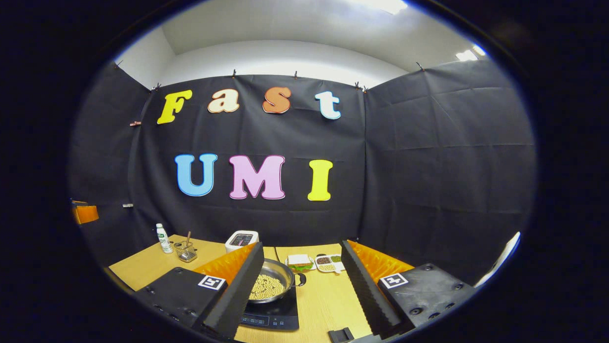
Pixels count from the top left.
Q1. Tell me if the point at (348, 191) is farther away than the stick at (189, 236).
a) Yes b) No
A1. a)

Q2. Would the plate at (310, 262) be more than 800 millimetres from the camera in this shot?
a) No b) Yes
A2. a)

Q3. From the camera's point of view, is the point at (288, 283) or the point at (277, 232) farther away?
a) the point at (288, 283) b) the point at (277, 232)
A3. b)

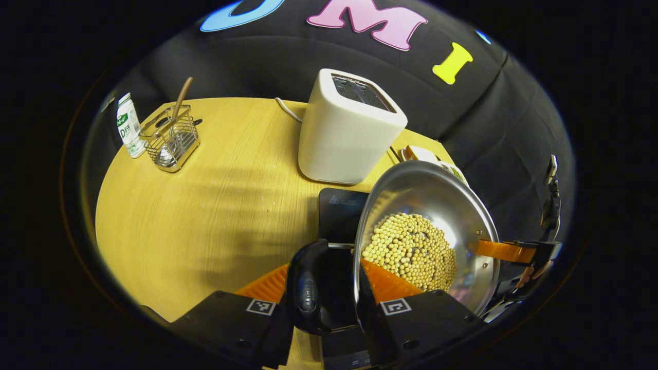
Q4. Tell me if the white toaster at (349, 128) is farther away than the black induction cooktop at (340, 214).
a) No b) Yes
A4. a)

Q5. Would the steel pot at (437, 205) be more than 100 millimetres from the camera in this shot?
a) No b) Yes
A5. b)

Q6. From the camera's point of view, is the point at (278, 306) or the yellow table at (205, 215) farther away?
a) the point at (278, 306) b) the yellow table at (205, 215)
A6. b)

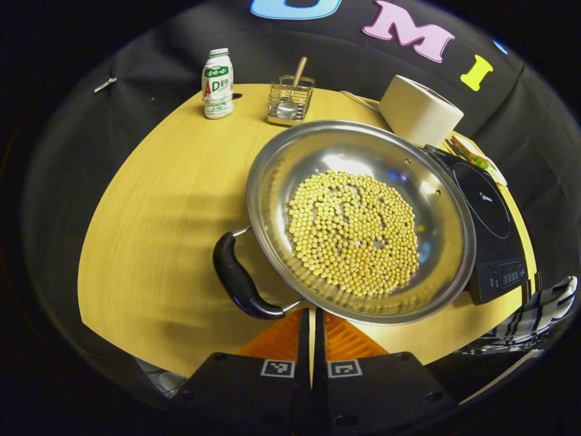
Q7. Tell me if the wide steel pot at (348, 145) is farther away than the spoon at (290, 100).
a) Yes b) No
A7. b)

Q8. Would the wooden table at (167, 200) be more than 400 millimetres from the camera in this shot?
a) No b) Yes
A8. a)

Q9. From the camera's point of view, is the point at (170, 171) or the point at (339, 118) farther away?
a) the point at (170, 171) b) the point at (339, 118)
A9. b)

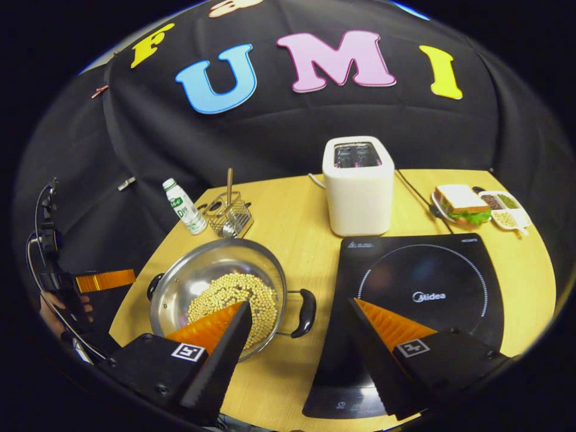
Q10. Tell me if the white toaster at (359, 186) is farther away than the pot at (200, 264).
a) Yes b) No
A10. b)

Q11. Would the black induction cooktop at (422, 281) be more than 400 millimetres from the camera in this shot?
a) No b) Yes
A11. a)

